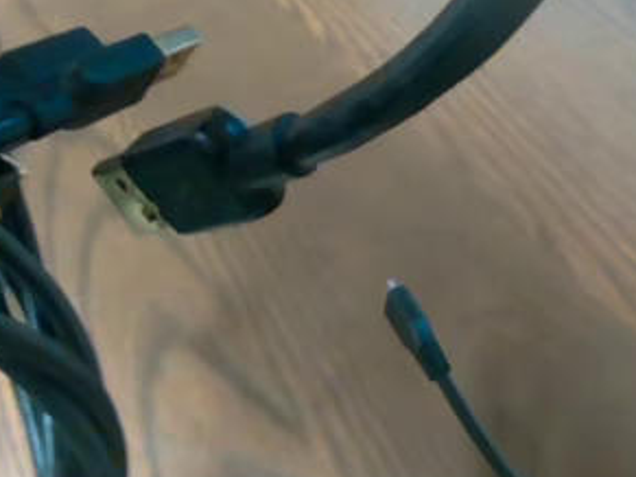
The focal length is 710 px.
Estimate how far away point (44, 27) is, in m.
0.638
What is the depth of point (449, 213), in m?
0.454
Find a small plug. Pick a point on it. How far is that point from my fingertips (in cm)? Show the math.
Where the fingertips would meet: at (308, 454), depth ≈ 9.5 cm
Small plug: at (407, 316), depth ≈ 40.3 cm
Ahead = object depth - fingertip depth = 40.3 - 9.5 = 30.8 cm
Right of the fingertips ≈ 5.5 cm
Down from the fingertips ≈ 3.5 cm
Straight-line distance = √(ahead² + right² + down²) = √(30.8² + 5.5² + 3.5²) = 31.5 cm
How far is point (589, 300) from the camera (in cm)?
40.2
